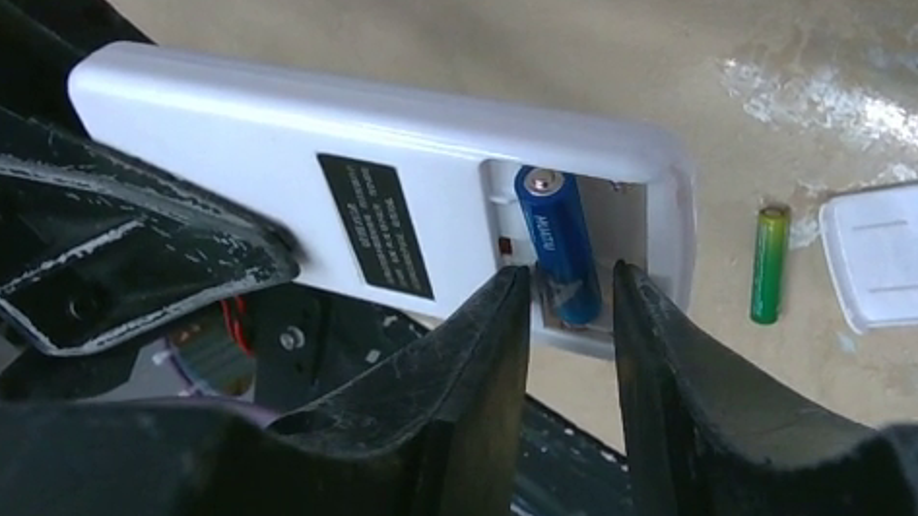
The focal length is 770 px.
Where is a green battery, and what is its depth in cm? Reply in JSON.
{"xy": [775, 220], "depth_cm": 26.7}
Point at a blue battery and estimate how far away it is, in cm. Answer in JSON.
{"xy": [546, 194], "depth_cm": 12.3}
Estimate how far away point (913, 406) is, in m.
0.270
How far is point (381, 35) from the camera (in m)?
0.339
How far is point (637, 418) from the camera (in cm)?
10.8
